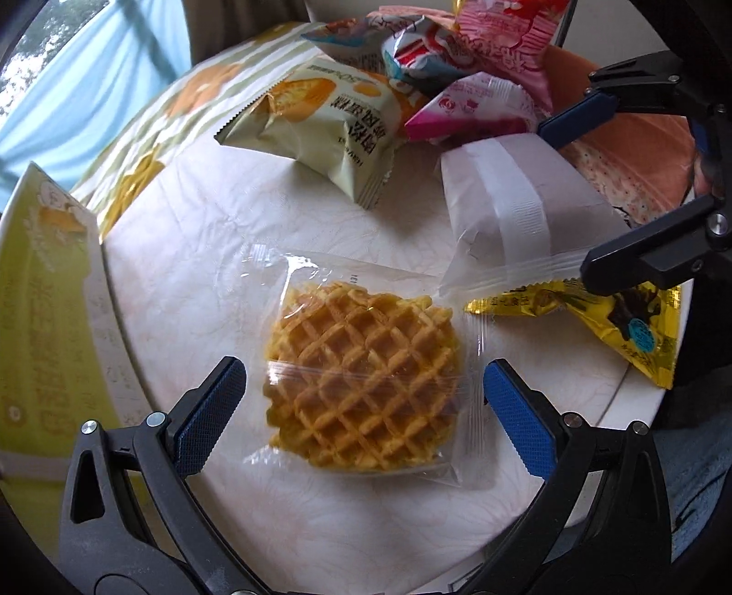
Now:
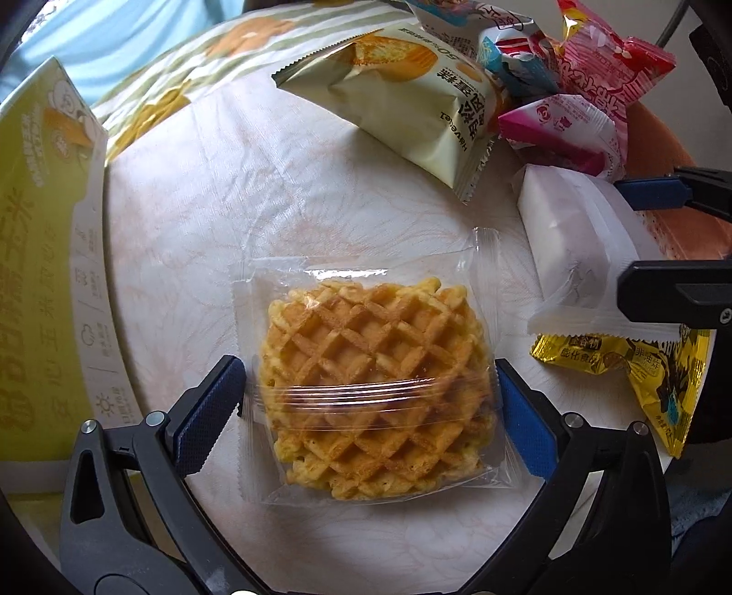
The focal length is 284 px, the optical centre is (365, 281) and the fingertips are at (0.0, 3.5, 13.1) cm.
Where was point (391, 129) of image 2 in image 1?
[313, 157]
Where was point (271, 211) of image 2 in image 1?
[230, 252]
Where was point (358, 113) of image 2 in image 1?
[290, 149]
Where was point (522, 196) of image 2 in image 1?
[443, 183]
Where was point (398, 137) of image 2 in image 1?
[319, 162]
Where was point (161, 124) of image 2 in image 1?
[141, 193]
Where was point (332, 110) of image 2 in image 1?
[269, 152]
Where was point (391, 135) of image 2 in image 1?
[315, 162]
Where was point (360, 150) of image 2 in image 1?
[293, 181]
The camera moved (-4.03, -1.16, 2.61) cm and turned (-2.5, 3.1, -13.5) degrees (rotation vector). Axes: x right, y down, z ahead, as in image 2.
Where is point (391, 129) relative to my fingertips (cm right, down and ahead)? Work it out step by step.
Match in image 1: (313, 157)
Lens distortion: too large to triangulate
Depth by eye ≈ 13.8 cm
Right of the camera ≈ 1.4 cm
Down from the camera ≈ -8.3 cm
Offset = (right, down, depth) - fingertips = (1.4, -8.3, 13.8) - (0.0, 3.5, 13.1) = (1.4, -11.8, 0.7) cm
Would closing now pinch that exact spot? no
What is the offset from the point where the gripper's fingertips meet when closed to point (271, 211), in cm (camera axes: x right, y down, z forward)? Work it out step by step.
Match in image 1: (230, 252)
Lens distortion: too large to triangulate
Depth by eye ≈ 13.7 cm
Right of the camera ≈ -4.9 cm
Down from the camera ≈ -3.6 cm
Offset = (right, down, depth) - fingertips = (-4.9, -3.6, 13.7) - (0.0, 3.5, 13.1) = (-4.9, -7.1, 0.6) cm
Would closing now pinch that exact spot? no
